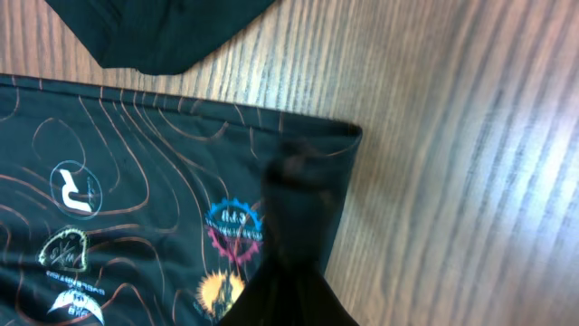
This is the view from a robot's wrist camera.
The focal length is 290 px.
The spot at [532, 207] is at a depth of 0.16 meters.
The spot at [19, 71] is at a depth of 0.20 meters.
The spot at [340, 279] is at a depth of 0.19 meters.
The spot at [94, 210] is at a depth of 0.22 meters.
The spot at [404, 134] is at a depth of 0.16 meters.
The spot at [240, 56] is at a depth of 0.17 meters.
